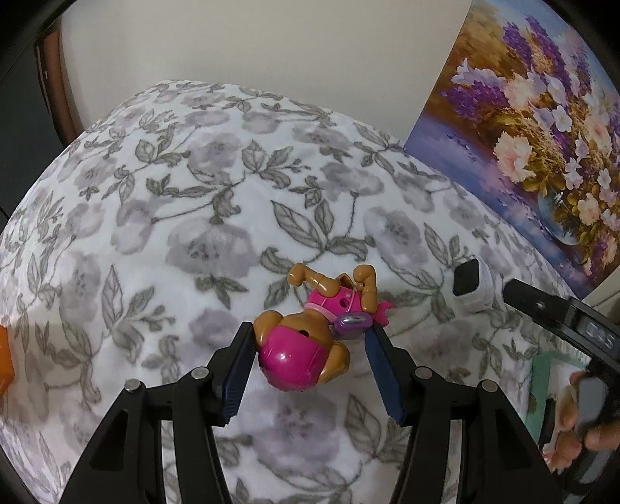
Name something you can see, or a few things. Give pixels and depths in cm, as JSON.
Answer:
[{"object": "floral blanket", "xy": [174, 193], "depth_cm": 19.1}]

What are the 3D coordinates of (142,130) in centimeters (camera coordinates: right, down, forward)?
(-22.7, -18.6, 22.7)

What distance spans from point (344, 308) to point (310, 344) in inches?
1.11

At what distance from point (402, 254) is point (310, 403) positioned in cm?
14.9

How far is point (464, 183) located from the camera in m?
0.285

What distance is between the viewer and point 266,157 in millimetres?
231

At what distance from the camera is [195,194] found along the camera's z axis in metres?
0.194

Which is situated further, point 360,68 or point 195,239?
point 360,68

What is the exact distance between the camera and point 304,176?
22.7cm

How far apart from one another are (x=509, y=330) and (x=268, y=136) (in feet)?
1.190

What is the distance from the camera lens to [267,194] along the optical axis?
20.8cm

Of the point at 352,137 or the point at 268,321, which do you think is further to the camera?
the point at 352,137

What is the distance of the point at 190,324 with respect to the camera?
0.478 ft

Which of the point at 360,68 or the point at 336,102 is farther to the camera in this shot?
the point at 336,102

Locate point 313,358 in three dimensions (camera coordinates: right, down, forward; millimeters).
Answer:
(2, 38, 95)

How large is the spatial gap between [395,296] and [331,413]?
10.5 cm

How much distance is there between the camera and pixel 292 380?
0.306 ft

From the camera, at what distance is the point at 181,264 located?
0.163m
